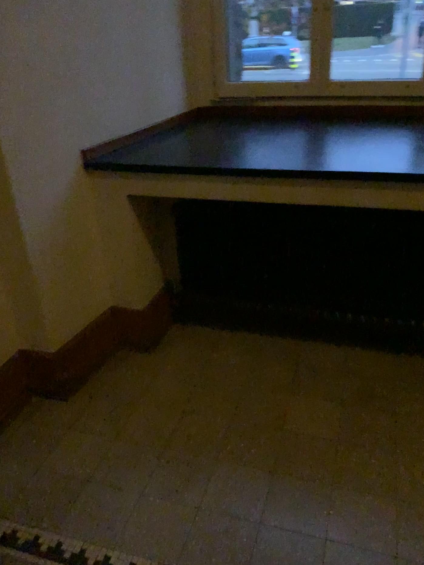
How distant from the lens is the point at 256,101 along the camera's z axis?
263 centimetres

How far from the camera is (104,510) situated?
62.1 inches

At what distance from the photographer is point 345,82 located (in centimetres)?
245

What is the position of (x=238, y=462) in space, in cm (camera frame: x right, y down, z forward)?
(9, 63, 172)

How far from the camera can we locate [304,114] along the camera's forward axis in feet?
8.55

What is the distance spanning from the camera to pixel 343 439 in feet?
5.86

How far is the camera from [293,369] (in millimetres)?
2158

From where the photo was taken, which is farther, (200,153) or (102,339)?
(200,153)

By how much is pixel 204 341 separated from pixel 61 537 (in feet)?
3.60

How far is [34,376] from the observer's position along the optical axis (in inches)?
80.2

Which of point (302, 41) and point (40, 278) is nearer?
point (40, 278)

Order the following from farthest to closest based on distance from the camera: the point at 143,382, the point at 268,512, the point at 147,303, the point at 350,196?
the point at 147,303
the point at 143,382
the point at 350,196
the point at 268,512

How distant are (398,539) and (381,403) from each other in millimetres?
580

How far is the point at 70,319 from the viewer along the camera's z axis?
207cm

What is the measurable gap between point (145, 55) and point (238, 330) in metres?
1.38

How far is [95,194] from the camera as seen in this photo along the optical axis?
2.03m

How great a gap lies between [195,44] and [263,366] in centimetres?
171

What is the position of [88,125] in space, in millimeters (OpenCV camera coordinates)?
(-501, -636, 1963)

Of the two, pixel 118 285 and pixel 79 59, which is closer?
pixel 79 59

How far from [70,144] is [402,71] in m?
1.62

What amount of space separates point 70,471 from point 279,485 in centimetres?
73

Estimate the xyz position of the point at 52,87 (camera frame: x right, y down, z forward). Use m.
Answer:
(-0.58, -0.70, 1.74)

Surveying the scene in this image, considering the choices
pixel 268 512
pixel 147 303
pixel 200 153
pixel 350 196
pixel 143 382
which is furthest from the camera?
pixel 200 153
